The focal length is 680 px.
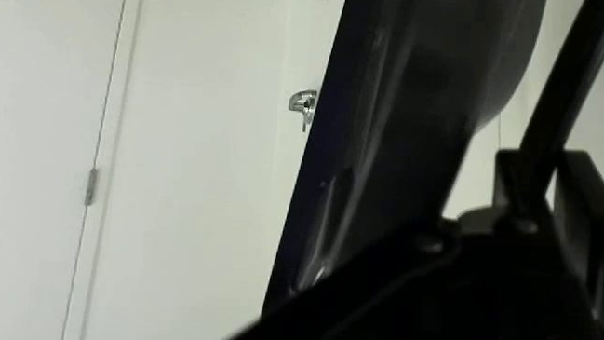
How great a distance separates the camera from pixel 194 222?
2669 millimetres

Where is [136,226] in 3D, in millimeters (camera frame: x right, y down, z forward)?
(-584, 200, 2624)

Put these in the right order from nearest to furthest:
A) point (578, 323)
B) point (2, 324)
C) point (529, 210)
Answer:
point (578, 323), point (529, 210), point (2, 324)

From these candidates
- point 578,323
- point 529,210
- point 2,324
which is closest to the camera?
point 578,323

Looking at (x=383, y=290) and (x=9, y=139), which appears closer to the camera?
(x=383, y=290)

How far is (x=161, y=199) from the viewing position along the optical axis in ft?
8.767

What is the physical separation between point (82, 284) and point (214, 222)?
0.483m

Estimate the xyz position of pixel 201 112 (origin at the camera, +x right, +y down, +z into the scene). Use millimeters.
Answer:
(-390, -233, 2811)

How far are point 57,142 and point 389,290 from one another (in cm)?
268.8

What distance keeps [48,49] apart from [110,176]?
0.544 m

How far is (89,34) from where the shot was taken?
2.794 m

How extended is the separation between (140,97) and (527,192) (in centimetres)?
273.0

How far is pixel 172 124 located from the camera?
108.93 inches

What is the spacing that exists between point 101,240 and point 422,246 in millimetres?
2578

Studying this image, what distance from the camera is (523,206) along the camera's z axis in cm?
13.2

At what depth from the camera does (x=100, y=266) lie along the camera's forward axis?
256.1cm

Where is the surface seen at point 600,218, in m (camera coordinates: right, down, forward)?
(0.058, 0.010, 0.127)

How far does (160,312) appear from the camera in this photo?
2.560 meters

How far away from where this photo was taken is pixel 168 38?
2.874m

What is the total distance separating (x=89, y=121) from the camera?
8.847 feet

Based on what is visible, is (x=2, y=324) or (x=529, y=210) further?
(x=2, y=324)

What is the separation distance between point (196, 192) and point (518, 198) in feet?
8.559

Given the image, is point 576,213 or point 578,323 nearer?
point 578,323
